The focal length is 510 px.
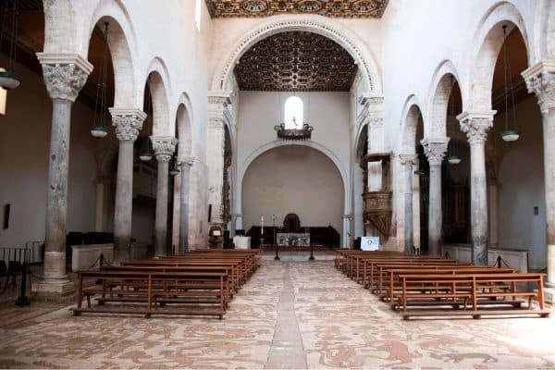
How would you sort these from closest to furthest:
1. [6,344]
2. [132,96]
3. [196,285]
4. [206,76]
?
[6,344], [196,285], [132,96], [206,76]

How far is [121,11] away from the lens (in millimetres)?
11680

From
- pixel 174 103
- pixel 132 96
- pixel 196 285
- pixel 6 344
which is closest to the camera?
pixel 6 344

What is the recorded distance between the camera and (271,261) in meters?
21.5

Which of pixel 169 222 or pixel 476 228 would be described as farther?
pixel 169 222

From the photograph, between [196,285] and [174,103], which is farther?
[174,103]

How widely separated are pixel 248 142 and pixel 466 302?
78.9 ft

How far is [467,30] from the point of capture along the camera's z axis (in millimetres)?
13109

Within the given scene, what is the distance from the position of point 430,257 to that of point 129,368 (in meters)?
10.2

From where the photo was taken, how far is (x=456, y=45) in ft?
45.6

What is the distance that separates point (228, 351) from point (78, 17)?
6.77m

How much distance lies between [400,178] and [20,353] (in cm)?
1669

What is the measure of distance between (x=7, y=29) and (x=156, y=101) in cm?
462

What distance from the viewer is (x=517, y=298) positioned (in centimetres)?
1031

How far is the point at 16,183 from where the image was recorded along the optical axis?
17.0m

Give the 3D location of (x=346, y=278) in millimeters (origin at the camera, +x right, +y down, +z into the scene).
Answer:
(1923, 2620, 14203)

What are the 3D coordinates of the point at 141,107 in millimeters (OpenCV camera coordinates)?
(-3474, -1967, 12961)

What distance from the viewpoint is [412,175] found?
1936 centimetres

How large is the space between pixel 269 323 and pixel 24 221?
13119 millimetres

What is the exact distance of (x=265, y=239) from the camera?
109ft

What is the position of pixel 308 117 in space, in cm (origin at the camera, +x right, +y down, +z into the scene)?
(196, -423, 3212)

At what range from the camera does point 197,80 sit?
66.3 ft

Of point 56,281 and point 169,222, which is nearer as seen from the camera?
point 56,281
